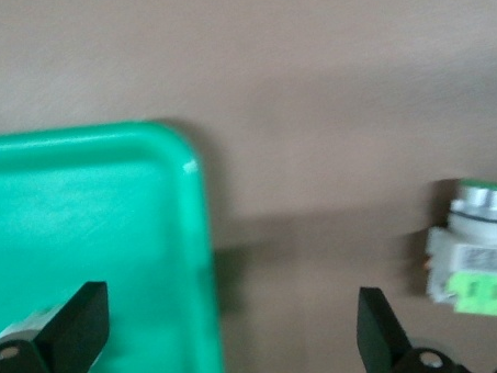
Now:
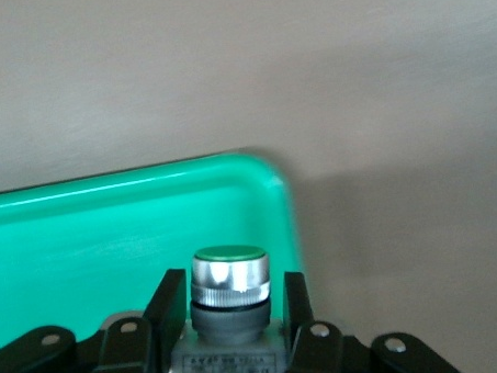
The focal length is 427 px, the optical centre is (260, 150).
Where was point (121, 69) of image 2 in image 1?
[39, 14]
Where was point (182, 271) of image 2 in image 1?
on the gripper
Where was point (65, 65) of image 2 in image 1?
out of view
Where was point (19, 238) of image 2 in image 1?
out of view
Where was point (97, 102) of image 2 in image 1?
[8, 50]
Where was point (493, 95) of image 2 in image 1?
[458, 80]
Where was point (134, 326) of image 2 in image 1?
on the gripper
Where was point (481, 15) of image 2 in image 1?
out of view
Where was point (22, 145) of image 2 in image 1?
out of view
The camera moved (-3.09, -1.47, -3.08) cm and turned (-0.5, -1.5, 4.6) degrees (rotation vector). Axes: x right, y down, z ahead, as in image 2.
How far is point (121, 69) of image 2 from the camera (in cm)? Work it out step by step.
Match in image 1: (39, 14)
Lens distortion: small
Without the rotation = (39, 14) rotated by (0.5, 1.5, -4.6) degrees = (42, 29)
Shift in x = 42 − 121 = -79 px
Pixels from centre = 42 − 260 = -218 px
Depth = (focal length × move right − pixels from centre × move ahead) ÷ shift = (427 × (-3.09) − (-218) × (-3.08)) ÷ (-79) = (-1319.43 − 671.44) ÷ (-79) = -1990.87 ÷ (-79) = 25.2 cm
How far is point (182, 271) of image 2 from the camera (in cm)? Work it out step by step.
Match in image 1: it moves with the camera, so can't triangulate
Depth ≈ 16.0 cm
